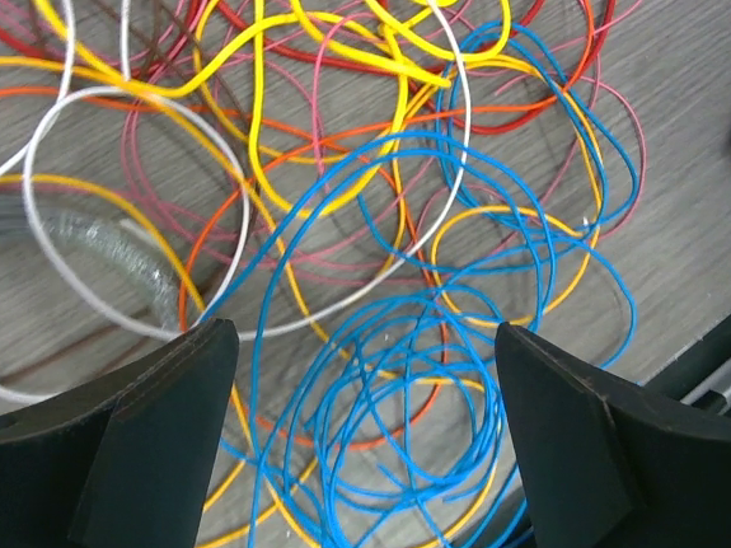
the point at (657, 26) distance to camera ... 23.1cm
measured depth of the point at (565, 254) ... 23.2cm
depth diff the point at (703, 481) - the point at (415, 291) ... -15.5cm
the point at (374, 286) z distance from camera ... 20.1cm
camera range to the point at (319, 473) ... 21.0cm
